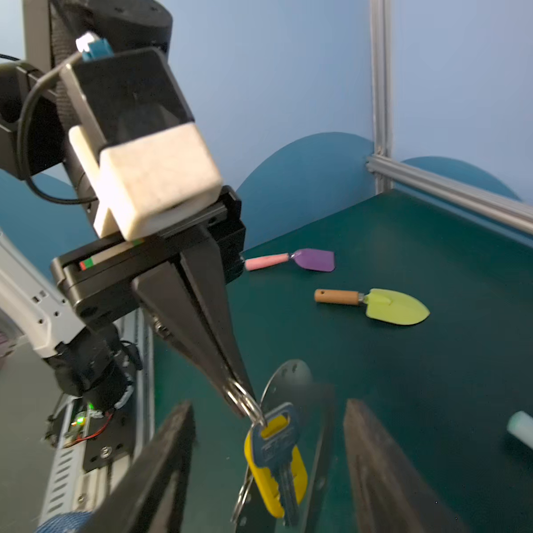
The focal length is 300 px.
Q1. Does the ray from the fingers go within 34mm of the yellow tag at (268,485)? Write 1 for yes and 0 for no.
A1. 0

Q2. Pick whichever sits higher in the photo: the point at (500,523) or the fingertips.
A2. the fingertips

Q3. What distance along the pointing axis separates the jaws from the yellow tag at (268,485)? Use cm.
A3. 0.7cm

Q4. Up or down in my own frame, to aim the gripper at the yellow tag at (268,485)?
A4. down

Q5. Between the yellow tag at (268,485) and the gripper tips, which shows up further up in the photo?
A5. the gripper tips

